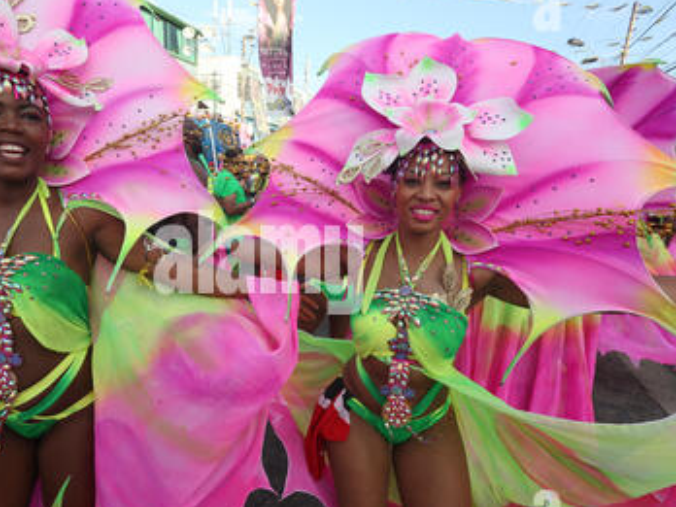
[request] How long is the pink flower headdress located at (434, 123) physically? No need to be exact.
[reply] 0.4m.
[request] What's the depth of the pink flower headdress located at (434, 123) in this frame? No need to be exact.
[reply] 1.3m.
